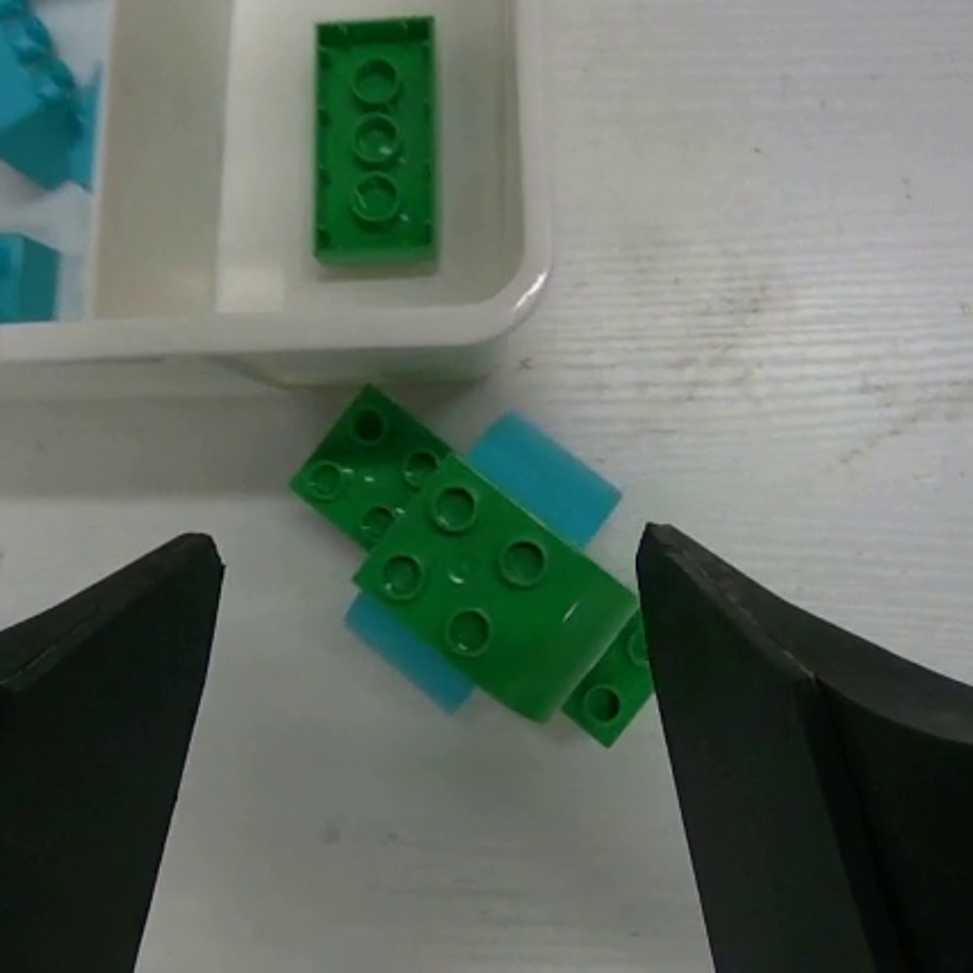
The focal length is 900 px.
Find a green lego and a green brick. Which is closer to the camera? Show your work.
Green lego: pixel (374, 62), depth ≈ 23.0 cm
Green brick: pixel (374, 459), depth ≈ 20.9 cm
Depths: 20.9 < 23.0
Closer to the camera: green brick
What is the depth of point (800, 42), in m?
0.237
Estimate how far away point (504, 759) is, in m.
0.228
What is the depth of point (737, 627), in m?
0.100
